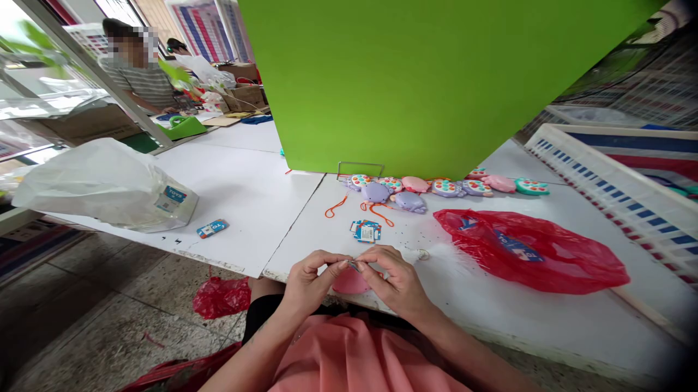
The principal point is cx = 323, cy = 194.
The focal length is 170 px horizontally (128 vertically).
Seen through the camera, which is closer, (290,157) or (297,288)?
(297,288)

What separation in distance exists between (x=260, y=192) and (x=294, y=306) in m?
0.451

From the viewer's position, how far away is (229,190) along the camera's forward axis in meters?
0.588

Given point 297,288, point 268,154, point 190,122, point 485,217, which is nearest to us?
point 297,288

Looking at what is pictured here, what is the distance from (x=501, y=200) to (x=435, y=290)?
0.430m

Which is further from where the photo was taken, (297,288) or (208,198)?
(208,198)

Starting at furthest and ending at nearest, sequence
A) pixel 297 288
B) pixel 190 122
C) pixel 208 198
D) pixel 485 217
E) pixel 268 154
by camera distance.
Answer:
pixel 190 122 > pixel 268 154 > pixel 208 198 > pixel 485 217 > pixel 297 288

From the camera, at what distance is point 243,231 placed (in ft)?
1.473

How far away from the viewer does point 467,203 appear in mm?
502

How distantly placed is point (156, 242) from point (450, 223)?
763 mm

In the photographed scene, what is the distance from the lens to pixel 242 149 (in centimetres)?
83.0

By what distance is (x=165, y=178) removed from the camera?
1.515 ft

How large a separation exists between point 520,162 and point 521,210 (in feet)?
1.187

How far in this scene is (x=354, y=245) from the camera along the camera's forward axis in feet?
1.300

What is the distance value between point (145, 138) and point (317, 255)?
1.476 meters

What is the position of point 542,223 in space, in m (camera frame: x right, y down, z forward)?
(0.438, 0.078, 0.340)

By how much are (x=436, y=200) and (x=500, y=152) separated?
0.543 meters

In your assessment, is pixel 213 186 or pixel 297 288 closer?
pixel 297 288

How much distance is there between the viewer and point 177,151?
80.4 cm

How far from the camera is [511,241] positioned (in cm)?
40.0

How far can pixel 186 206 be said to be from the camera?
49.0 cm

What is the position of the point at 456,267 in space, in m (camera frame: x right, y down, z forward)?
(0.282, 0.205, 0.361)

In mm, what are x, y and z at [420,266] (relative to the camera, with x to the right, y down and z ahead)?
(203, 203, 359)
